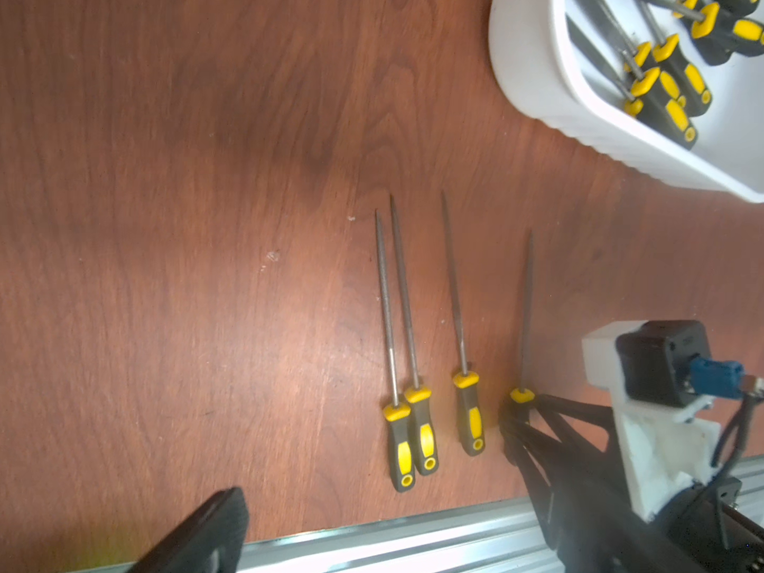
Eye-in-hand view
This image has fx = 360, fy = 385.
Input: Going 6.9 in along the direction the fingers point: short of the white storage box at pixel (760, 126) still? Answer yes or no.
Output: yes
Input: Lateral offset direction of the white storage box relative to the TCP: left or right?
Output: right
Input: wrist camera: gripper needs up or down to point at the white storage box?
Output: up
